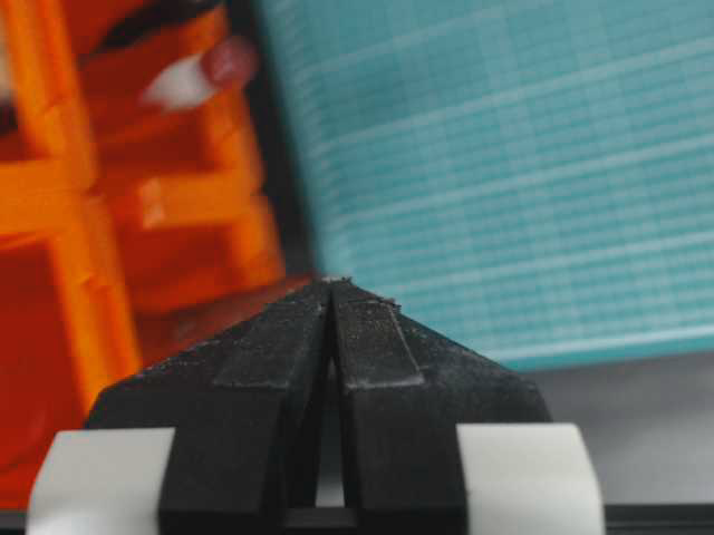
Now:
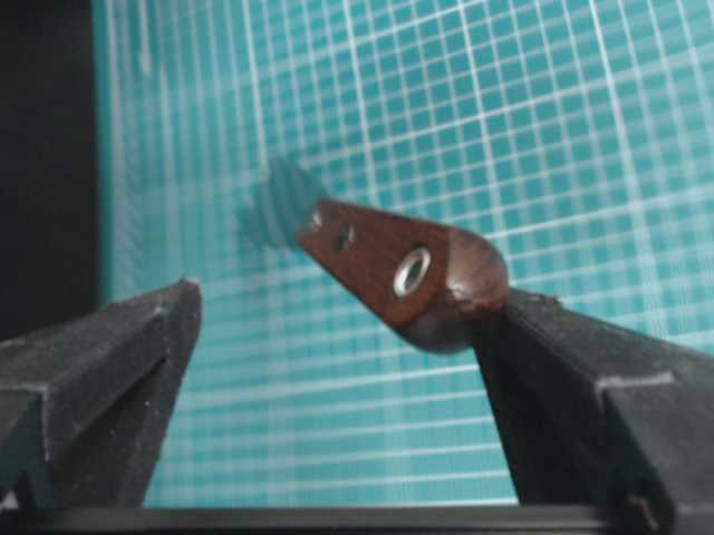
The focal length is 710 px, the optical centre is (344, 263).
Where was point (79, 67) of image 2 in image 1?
out of view
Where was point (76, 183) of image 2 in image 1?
out of view
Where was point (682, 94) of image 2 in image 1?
out of view
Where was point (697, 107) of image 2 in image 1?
out of view
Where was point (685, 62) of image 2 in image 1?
out of view
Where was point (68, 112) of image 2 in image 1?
out of view
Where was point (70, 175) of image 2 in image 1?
out of view
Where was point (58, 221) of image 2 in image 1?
out of view
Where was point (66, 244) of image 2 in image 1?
out of view
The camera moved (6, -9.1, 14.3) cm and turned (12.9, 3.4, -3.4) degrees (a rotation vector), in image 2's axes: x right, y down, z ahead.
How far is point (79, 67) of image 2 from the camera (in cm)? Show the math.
In image 1: out of view, so can't triangulate
Depth by eye ≈ 36.9 cm
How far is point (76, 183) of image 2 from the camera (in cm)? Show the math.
In image 1: out of view, so can't triangulate
Depth by eye ≈ 35.6 cm
